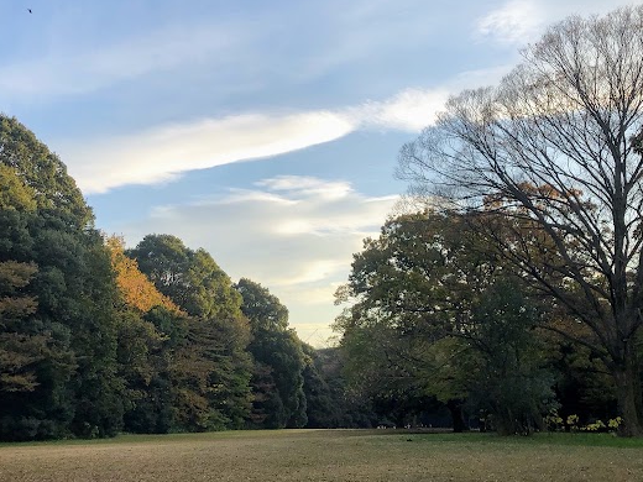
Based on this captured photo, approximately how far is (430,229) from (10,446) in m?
19.9

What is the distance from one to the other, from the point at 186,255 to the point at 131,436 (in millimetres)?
20992

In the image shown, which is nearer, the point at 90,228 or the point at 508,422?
the point at 508,422

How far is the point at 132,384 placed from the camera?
4765cm

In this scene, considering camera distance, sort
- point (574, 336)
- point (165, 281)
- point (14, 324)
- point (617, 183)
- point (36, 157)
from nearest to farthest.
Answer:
1. point (617, 183)
2. point (574, 336)
3. point (14, 324)
4. point (36, 157)
5. point (165, 281)

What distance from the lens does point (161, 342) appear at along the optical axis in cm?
4875

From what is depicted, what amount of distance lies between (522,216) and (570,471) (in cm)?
1348

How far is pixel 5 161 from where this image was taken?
129 ft

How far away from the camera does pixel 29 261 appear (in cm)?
3517

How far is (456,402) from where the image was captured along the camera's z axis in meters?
36.3

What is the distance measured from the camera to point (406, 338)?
3400cm

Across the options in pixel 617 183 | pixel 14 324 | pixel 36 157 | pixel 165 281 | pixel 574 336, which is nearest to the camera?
pixel 617 183

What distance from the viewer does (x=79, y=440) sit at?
3578 cm

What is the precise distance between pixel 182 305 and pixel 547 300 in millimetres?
36256

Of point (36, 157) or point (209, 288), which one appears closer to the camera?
point (36, 157)

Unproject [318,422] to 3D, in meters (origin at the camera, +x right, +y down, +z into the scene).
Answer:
(-0.25, 17.73, 70.36)

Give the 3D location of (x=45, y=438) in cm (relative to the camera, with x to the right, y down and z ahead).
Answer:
(-1347, 960, 3558)

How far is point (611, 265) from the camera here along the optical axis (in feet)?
79.2

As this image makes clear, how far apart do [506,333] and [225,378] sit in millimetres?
33789

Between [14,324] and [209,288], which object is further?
[209,288]

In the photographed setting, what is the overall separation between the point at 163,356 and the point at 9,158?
1690 cm

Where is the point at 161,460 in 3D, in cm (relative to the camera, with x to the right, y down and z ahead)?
(-420, 576, 1907)

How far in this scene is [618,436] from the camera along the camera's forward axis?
77.5ft
